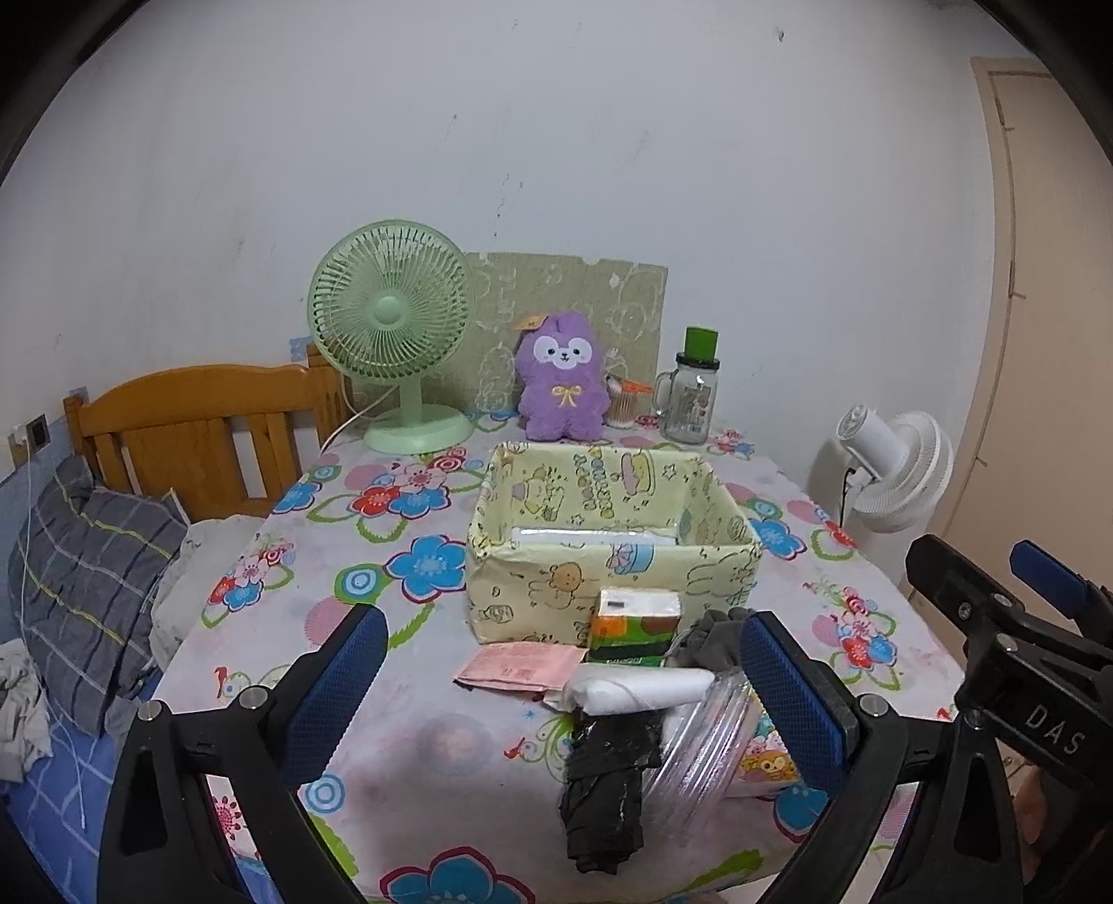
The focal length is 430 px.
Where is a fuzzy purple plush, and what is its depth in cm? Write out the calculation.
Location: (564, 380)
Edge pixels: (522, 381), (603, 375)
Size in pixels = √((603 − 522)² + (381 − 375)²) = 81 px
Real size ≈ 12.6 cm
Distance = focal length × real size / size in pixels = 430 × 12.6 / 81 = 66.9 cm
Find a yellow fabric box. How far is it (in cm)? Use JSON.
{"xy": [613, 550], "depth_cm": 25.3}
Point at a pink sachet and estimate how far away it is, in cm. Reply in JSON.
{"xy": [522, 665], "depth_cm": 24.9}
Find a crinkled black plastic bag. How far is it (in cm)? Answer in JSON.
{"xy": [606, 786], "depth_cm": 18.0}
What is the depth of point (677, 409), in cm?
66.1
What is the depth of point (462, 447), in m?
0.611
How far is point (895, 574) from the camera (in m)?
1.136
